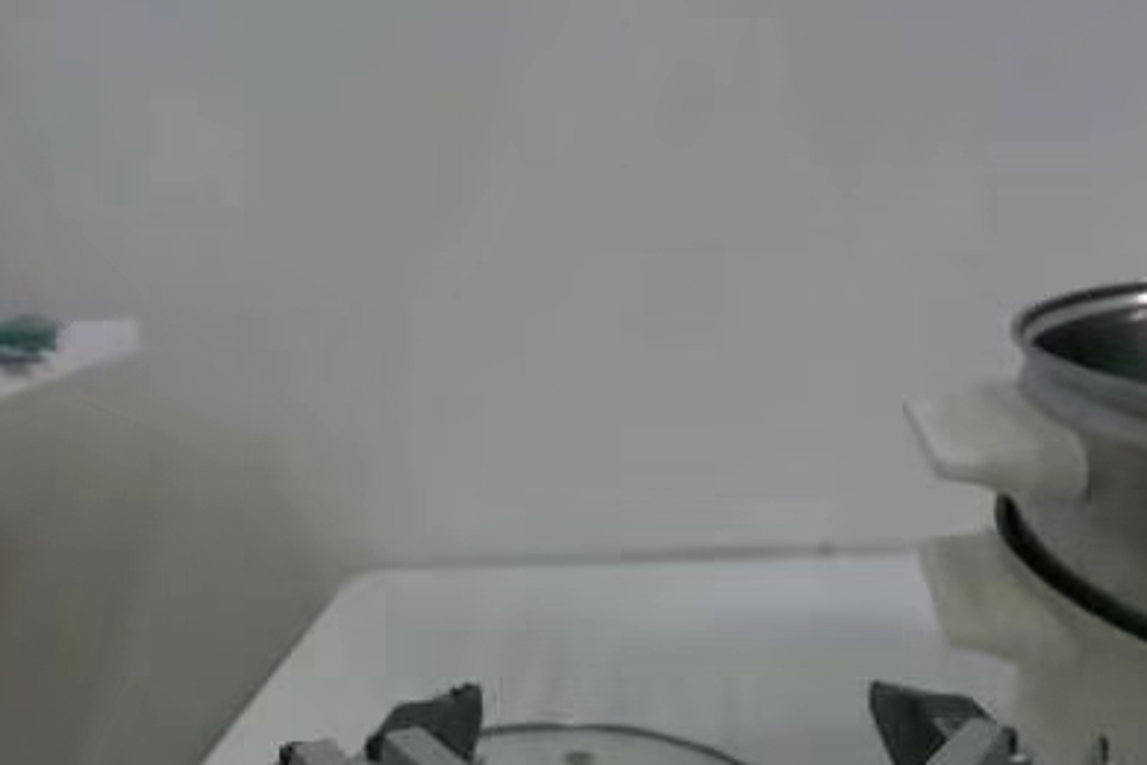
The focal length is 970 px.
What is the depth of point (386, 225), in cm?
66.7
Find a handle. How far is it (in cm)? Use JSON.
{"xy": [995, 442], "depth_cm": 31.1}
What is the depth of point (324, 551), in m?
0.75
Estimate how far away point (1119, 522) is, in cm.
28.5
